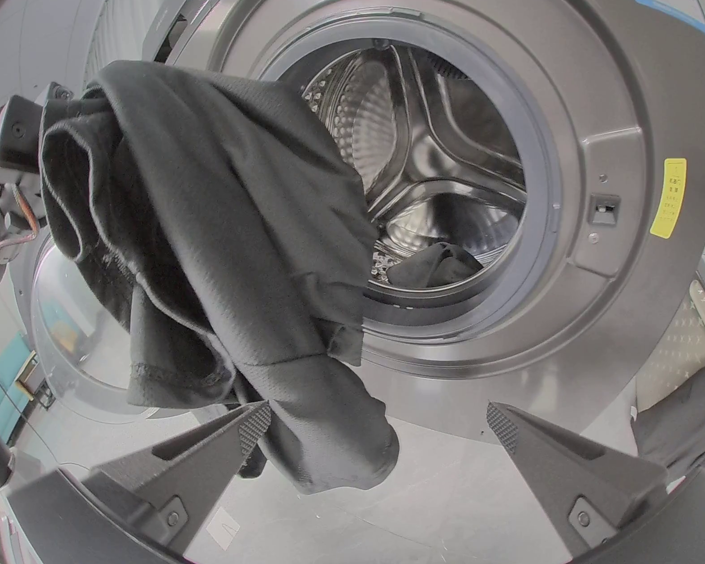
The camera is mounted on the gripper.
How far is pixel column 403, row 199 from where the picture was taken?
Maybe 47.4 centimeters.
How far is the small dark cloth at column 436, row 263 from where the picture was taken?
Maybe 34.6 centimeters.
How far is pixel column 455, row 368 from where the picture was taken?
Maybe 26.8 centimeters.
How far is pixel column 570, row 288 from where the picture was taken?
Maybe 13.9 centimeters.
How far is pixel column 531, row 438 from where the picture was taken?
Maybe 5.5 centimeters.
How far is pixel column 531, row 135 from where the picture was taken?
Maybe 10.0 centimeters.
